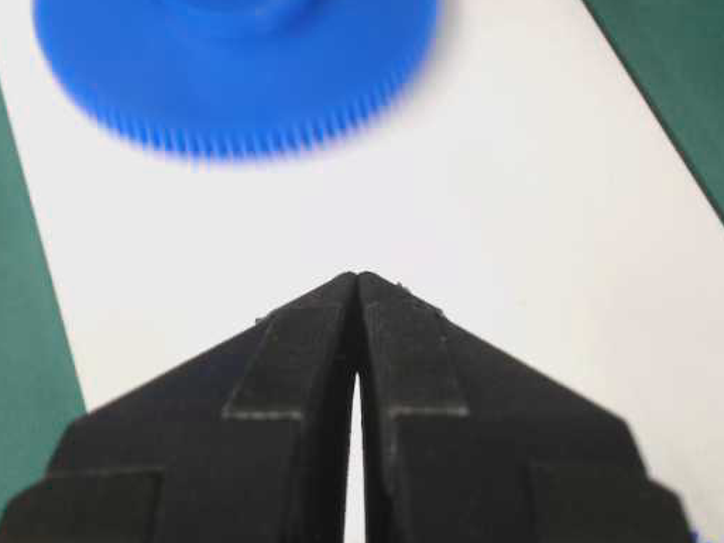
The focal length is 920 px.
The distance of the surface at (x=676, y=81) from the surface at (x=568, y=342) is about 14.7 cm.
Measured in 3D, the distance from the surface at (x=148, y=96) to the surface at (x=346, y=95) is 7.2 cm.
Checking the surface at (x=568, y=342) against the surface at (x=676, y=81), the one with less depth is the surface at (x=568, y=342).
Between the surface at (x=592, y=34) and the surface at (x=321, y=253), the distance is 14.2 cm.
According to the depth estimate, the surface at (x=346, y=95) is 34.0 cm from the camera.
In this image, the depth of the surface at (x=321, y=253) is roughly 32.0 cm.
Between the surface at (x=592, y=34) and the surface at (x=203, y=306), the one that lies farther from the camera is the surface at (x=592, y=34).
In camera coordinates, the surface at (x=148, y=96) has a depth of 33.6 cm.
